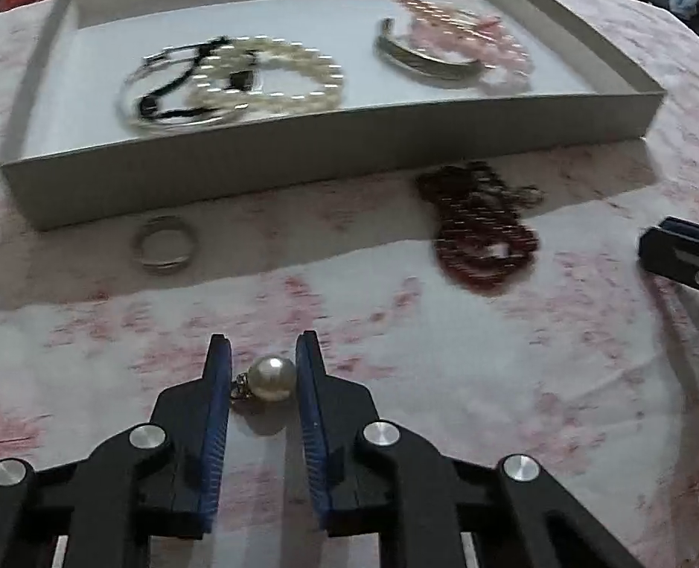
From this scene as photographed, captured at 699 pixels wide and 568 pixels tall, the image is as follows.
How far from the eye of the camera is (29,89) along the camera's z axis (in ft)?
0.475

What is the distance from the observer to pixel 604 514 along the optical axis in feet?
0.377

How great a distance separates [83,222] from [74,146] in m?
0.047

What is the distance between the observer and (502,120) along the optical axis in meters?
0.174

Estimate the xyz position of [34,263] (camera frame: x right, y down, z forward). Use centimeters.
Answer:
(-10.9, -0.5, 13.4)

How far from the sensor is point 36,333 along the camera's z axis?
0.120 meters

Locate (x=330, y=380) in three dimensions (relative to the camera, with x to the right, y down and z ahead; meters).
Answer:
(-0.004, 0.021, 0.101)

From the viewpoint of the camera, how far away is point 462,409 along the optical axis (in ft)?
0.427

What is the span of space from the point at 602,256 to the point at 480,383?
3.37 inches

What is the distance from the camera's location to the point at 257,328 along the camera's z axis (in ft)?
0.444

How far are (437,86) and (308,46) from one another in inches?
2.95

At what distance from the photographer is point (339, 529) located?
7.1 cm

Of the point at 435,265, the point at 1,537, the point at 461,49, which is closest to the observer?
the point at 1,537

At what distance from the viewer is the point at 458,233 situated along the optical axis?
0.162 meters

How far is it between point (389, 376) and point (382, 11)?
247 mm

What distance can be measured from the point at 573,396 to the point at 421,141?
0.107 meters

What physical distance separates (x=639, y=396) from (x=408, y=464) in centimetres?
11.5

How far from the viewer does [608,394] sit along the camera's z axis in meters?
0.138

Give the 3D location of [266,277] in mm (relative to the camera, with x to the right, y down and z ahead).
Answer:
(-26, -2, 146)

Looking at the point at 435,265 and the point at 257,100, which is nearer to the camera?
the point at 435,265

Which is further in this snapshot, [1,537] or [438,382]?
[438,382]

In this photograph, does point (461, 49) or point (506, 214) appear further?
point (461, 49)

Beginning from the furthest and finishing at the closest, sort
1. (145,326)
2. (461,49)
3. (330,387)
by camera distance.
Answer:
(461,49) > (145,326) > (330,387)
